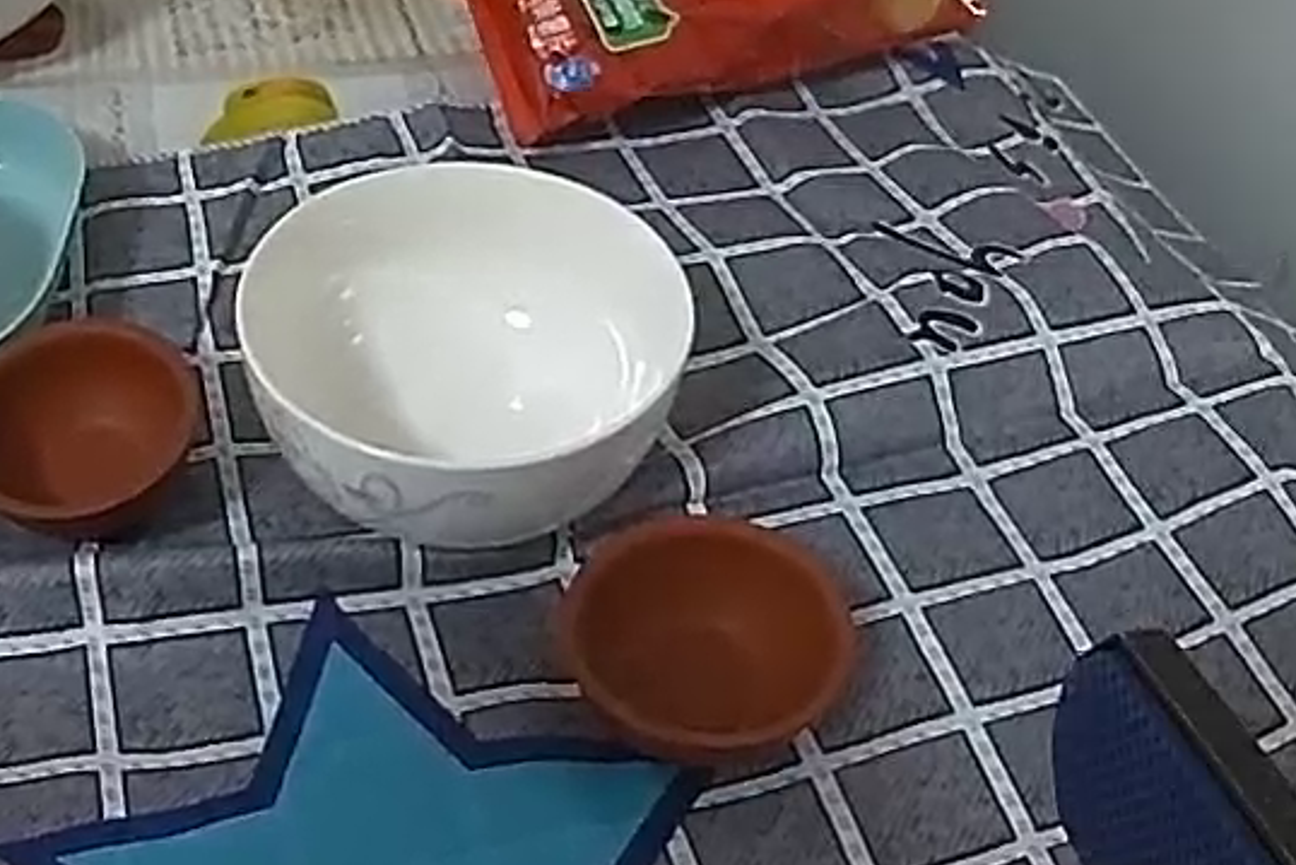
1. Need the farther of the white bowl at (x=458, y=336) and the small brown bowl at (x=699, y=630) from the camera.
white bowl
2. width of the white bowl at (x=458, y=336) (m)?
0.119
